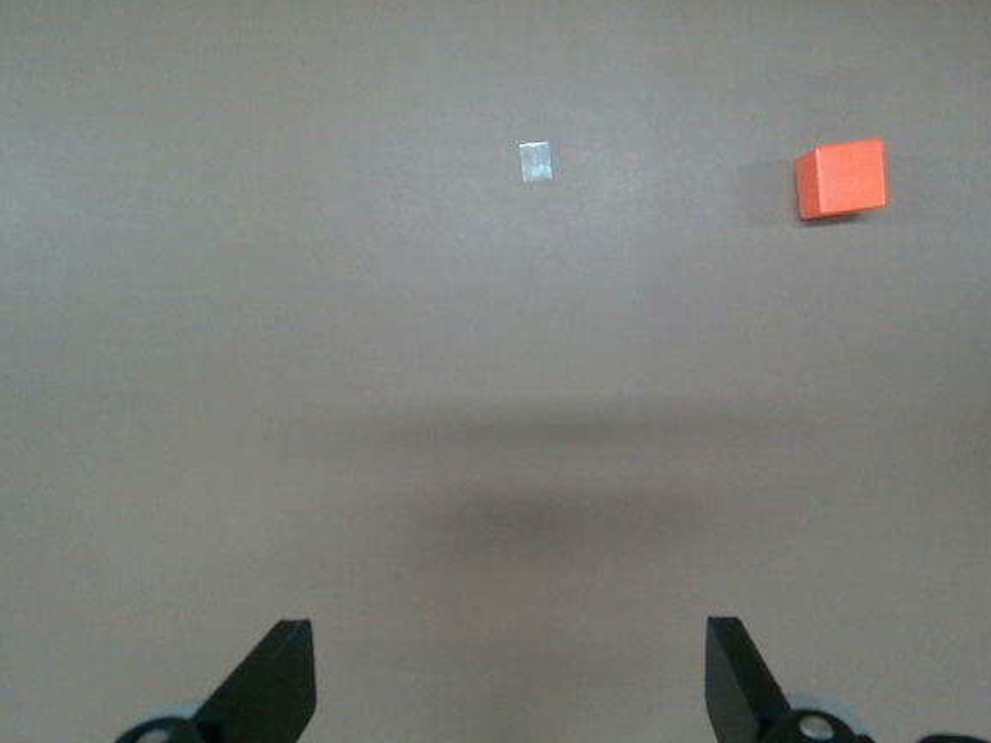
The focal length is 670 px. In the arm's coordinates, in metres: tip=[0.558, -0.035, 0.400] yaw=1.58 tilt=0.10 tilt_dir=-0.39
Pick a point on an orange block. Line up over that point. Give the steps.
Orange block: pixel (840, 175)
Where the gripper would land: (559, 370)
Gap right in the image ≈ 0.211 m
Gap up in the image ≈ 0.149 m
Image right, in the arm's axes = (cos(yaw), sin(yaw)) = (cos(1.58), sin(1.58)) = (-0.009, 1.000)
Image up, in the arm's axes = (-sin(yaw), cos(yaw)) = (-1.000, -0.009)
Move = gap right * image right + gap up * image up = 0.211 * (-0.009, 1.000) + 0.149 * (-1.000, -0.009) = (-0.151, 0.210) m
Target = tip + move = (0.558, -0.035) + (-0.151, 0.210) = (0.407, 0.175) m
Length of the move = sqrt((-0.151)^2 + 0.210^2) = 0.259 m
Lined up already (within 0.02 m)? 0.259 >= 0.02, so no
